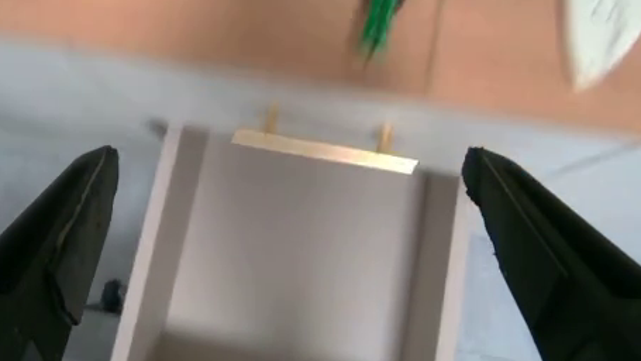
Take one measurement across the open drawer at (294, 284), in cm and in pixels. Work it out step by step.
Physical span ~ 36.3 cm
Endpoints: (133, 267), (459, 302)
Span in the image = sqrt((459 - 133)**2 + (302 - 267)**2) = 328 px
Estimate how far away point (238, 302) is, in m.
0.629
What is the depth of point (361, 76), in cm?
26.6
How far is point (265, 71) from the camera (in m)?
0.269
